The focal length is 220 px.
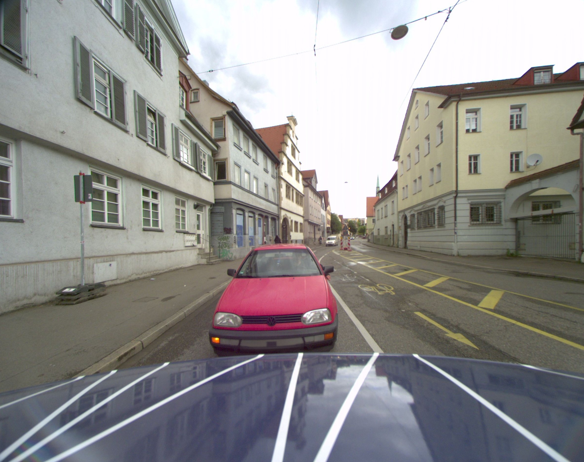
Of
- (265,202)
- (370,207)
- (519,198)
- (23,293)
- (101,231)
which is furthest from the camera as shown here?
(370,207)

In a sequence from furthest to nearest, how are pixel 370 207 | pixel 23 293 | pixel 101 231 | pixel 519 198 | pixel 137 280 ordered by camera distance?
pixel 370 207, pixel 519 198, pixel 137 280, pixel 101 231, pixel 23 293

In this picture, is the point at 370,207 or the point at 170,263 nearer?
the point at 170,263

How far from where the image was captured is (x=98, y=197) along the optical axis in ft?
22.7

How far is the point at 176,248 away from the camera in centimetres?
1036

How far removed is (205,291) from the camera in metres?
6.73

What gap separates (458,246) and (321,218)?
34189 mm

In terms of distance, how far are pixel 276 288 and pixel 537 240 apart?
19868mm

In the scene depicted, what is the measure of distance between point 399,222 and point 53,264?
94.8ft

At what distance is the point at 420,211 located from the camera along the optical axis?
68.1ft

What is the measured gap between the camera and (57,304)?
500cm

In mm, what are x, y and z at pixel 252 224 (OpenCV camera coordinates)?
(-3080, -446, 17918)

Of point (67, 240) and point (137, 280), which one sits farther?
point (137, 280)

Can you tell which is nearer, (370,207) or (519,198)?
(519,198)

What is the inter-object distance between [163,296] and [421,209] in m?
21.3

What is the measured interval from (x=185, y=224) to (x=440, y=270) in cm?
1265

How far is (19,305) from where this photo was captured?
467 centimetres

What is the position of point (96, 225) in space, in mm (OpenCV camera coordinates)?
(-5613, -136, 6686)

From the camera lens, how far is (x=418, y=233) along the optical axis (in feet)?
69.6

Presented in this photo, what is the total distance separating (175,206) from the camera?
10.6 m

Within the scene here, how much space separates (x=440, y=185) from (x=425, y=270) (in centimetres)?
996

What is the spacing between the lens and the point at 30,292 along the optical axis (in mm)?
4855

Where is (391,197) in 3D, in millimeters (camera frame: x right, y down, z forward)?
(13671, -4466, 30233)
